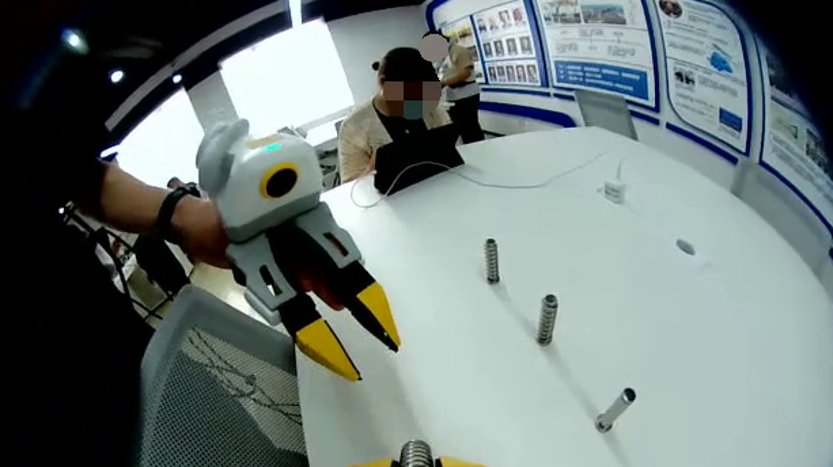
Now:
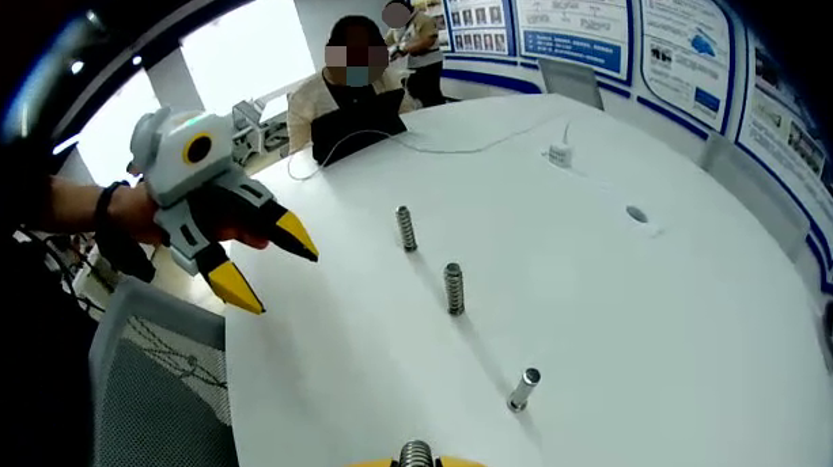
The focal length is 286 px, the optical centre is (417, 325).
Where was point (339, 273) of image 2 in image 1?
[420, 300]
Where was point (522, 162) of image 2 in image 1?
[580, 198]
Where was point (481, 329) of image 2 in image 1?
[567, 356]
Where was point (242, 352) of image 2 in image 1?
[315, 374]
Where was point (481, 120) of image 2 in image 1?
[534, 155]
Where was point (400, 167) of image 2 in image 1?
[465, 200]
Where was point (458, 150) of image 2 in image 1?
[519, 185]
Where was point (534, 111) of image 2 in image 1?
[583, 148]
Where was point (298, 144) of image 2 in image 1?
[351, 172]
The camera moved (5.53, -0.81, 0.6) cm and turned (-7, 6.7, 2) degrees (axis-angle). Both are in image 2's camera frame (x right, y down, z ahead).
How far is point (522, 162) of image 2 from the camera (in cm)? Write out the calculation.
Match in image 1: (580, 198)
Lens distortion: too large to triangulate
Depth by eye ≈ 42.0 cm
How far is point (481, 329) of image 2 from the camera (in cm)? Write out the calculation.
Match in image 1: (567, 356)
Lens distortion: too large to triangulate
Depth by eye ≈ 25.7 cm
